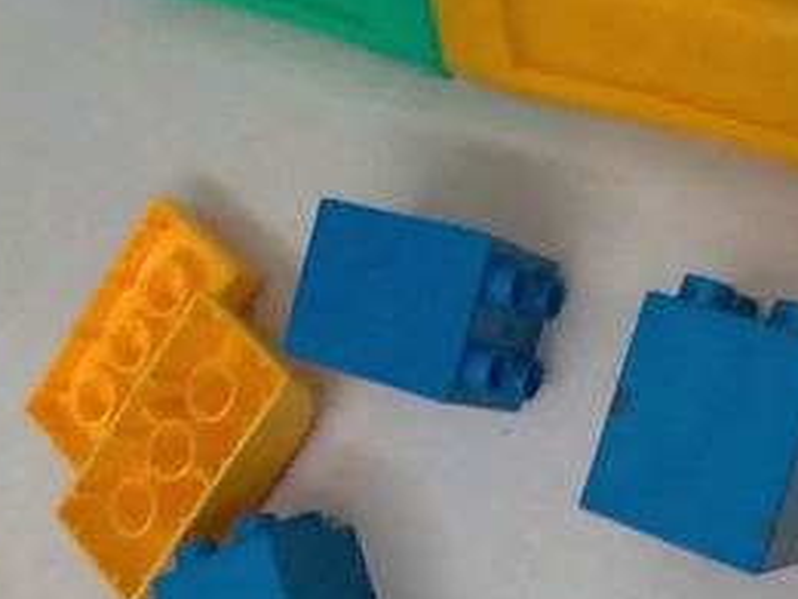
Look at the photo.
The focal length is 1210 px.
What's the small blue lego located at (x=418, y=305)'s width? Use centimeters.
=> 3.1 cm
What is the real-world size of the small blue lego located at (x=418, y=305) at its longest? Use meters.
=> 0.048 m
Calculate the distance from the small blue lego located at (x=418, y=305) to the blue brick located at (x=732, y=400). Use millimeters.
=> 60 mm
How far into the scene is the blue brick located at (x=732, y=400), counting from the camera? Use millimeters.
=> 191 mm
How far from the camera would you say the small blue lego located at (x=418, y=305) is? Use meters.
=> 0.221 m
